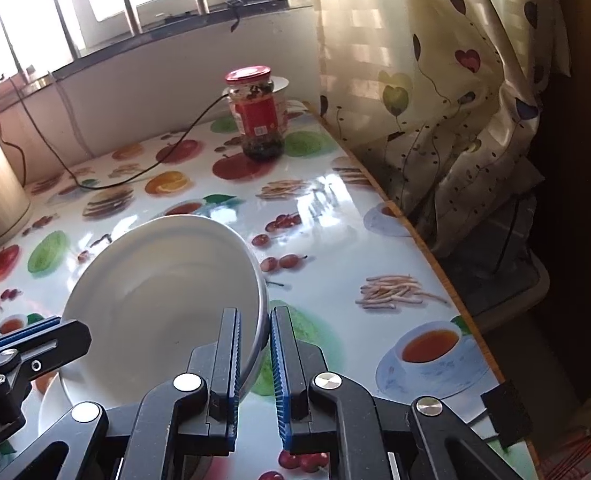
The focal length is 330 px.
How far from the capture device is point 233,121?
0.62 m

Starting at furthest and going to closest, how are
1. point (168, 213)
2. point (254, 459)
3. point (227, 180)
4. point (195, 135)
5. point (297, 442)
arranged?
point (195, 135) > point (227, 180) > point (168, 213) > point (254, 459) > point (297, 442)

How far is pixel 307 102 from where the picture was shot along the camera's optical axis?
2.159ft

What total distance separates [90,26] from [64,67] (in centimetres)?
11.7

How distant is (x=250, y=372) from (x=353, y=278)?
0.21 metres

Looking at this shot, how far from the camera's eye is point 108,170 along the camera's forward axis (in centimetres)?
55.5

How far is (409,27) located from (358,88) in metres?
0.15

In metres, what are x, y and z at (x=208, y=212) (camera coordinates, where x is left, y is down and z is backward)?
(0.110, -0.035, -0.408)

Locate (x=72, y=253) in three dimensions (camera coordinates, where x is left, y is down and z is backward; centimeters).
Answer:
(30.8, 2.1, -38.1)

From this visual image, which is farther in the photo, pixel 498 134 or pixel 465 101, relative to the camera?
pixel 465 101

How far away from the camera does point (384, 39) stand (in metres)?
0.42

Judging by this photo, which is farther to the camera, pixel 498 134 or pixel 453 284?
pixel 453 284

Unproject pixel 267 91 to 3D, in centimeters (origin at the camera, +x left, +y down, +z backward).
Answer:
(3.4, -20.5, -42.0)

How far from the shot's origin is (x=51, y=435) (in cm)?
4.8

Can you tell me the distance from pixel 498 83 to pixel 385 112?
0.23 meters

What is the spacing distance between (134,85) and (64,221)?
0.31 meters

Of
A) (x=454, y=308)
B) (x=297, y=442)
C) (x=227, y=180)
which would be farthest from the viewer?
(x=227, y=180)

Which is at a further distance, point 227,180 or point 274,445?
point 227,180

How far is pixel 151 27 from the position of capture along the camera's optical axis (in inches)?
19.95

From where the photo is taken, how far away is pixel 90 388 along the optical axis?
0.12m

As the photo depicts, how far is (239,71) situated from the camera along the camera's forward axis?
0.42 metres

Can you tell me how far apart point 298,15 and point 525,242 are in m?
0.65

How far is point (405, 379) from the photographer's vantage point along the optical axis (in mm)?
228
